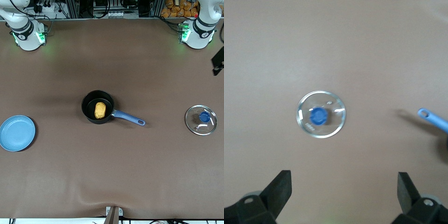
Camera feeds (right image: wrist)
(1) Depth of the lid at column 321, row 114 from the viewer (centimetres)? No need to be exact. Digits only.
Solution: 61
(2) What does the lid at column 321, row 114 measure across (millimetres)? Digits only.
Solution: 173
